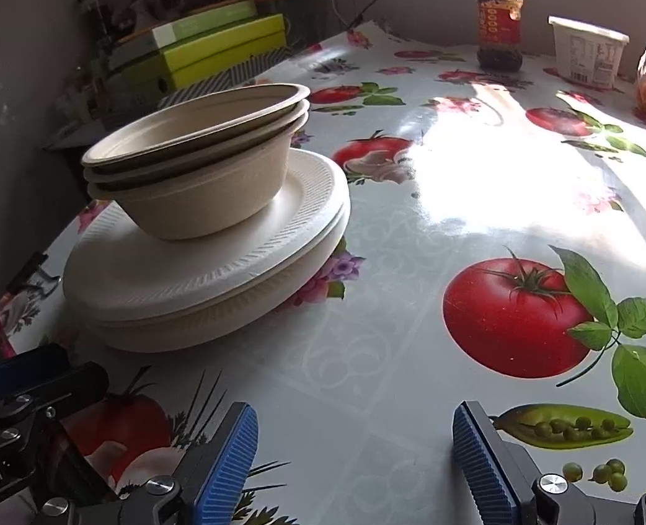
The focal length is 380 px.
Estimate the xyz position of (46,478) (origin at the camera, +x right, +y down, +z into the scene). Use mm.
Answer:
(-140, 99, 128)

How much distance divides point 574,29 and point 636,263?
0.40 m

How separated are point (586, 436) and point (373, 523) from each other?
0.08 meters

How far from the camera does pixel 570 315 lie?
139 millimetres

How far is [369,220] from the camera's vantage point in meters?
0.21

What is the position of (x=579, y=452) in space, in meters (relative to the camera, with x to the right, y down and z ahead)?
(0.088, 0.063, 0.096)

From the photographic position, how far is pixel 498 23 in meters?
0.40

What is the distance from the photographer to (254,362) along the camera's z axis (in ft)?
0.51

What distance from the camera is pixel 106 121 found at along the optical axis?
0.61m

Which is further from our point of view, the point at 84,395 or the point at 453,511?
the point at 84,395

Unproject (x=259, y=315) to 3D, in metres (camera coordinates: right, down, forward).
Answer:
(-0.027, 0.023, 0.161)

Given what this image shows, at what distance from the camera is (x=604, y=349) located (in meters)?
0.12

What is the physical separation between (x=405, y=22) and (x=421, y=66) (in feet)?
0.92

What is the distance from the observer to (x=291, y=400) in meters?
0.14

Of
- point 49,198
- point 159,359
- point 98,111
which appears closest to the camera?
point 159,359

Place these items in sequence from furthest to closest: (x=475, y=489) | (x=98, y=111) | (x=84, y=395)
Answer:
(x=98, y=111), (x=84, y=395), (x=475, y=489)

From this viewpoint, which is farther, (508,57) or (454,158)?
(508,57)

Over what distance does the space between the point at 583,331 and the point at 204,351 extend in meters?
0.17

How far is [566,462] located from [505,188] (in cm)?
17.1

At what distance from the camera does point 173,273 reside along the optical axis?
183mm

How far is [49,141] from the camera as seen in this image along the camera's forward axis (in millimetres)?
828

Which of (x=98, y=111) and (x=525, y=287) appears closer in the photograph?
(x=525, y=287)

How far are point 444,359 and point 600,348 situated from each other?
69mm
